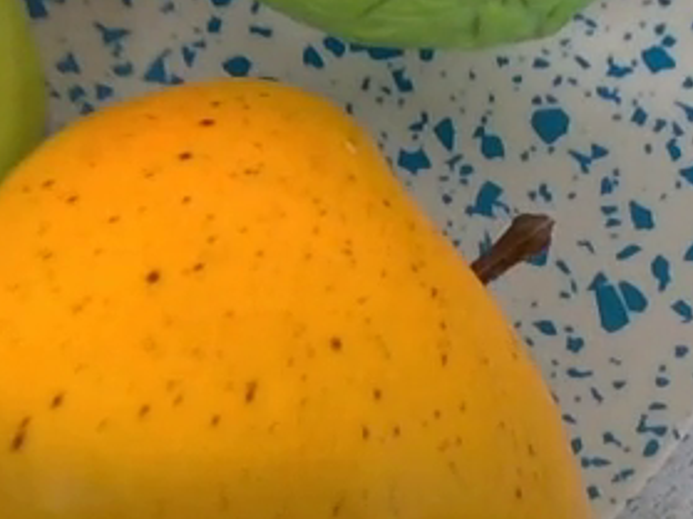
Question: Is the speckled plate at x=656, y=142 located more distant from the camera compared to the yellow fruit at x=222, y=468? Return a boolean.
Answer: True

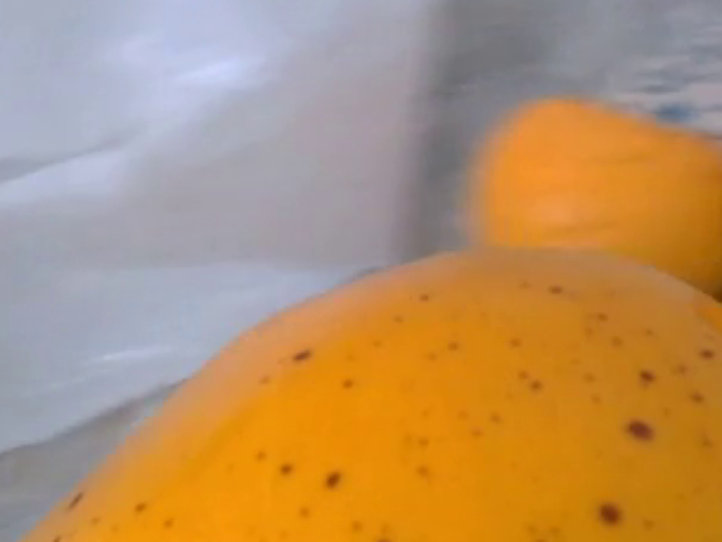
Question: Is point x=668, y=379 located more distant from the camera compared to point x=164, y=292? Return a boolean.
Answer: False

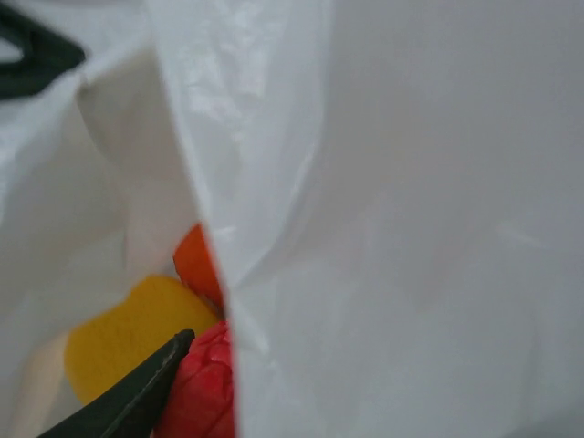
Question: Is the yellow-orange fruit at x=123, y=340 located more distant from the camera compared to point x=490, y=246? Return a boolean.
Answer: True

